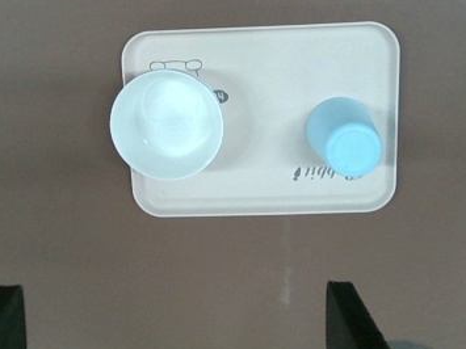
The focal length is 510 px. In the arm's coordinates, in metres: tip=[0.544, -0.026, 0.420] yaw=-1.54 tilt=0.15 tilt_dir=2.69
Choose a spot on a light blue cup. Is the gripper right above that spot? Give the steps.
Light blue cup: at (341, 134)
Spot straight below the gripper: (227, 72)
Gap right in the picture ≈ 0.113 m
Gap up in the picture ≈ -0.045 m
Picture right, in the arm's axes = (cos(yaw), sin(yaw)) = (cos(-1.54), sin(-1.54)) = (0.031, -1.000)
Picture up, in the arm's axes = (-sin(yaw), cos(yaw)) = (1.000, 0.031)
Move = gap right × picture right + gap up × picture up = 0.113 × (0.031, -1.000) + (-0.045) × (1.000, 0.031) = (-0.041, -0.114) m
New position = tip + move = (0.544, -0.026) + (-0.041, -0.114) = (0.503, -0.140) m
Length of the move = √((-0.041)² + (-0.114)²) = 0.121 m
Lined up (within 0.02 m)? 0.121 ≥ 0.02, so no
